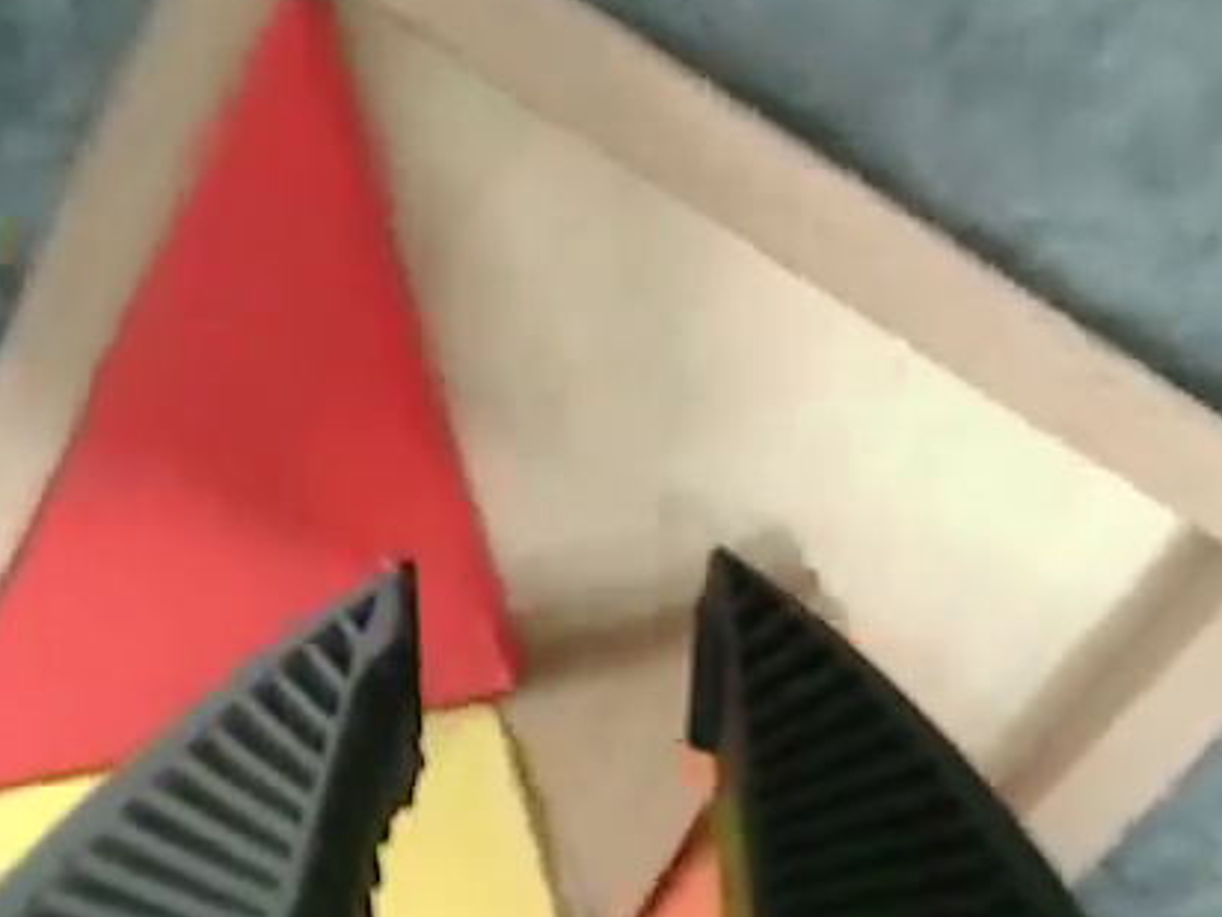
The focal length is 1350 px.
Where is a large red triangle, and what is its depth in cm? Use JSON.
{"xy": [253, 458], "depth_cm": 12.4}
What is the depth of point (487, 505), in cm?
12.9
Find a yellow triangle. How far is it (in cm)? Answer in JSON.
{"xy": [461, 903], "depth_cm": 14.2}
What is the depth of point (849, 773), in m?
0.098
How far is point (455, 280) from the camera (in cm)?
12.1
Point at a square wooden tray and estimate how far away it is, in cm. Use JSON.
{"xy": [894, 247], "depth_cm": 11.7}
